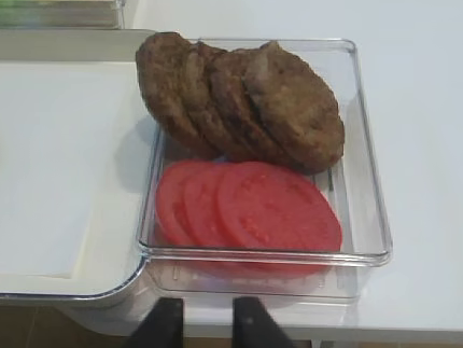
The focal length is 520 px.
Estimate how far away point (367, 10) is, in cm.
50.0
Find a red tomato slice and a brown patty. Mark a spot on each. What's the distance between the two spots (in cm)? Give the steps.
Red tomato slice: pixel (171, 218), depth ~ 30.2 cm
Brown patty: pixel (159, 58), depth ~ 33.2 cm
Offset across the image ~ 10.2 cm
Depth offset = 33.2 - 30.2 = 3.0 cm
Distance = sqrt(offset across the image**2 + depth offset**2) = sqrt(10.2**2 + 3.0**2) = 10.6 cm
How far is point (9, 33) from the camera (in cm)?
44.1
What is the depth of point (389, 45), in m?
0.46
